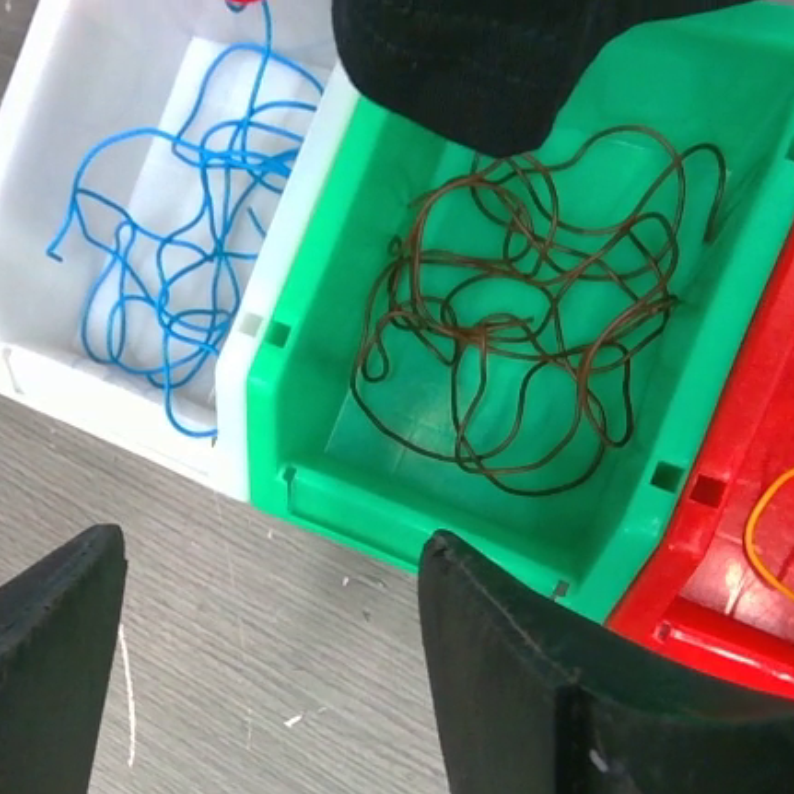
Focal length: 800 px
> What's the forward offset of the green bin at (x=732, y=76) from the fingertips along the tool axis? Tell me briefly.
Roughly 0.14 meters.
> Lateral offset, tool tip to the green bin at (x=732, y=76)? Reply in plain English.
Roughly 0.13 meters to the right for the green bin at (x=732, y=76).
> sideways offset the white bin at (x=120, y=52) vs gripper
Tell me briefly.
0.06 meters to the left, approximately.
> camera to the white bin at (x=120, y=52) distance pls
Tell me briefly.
Somewhere near 0.30 meters.
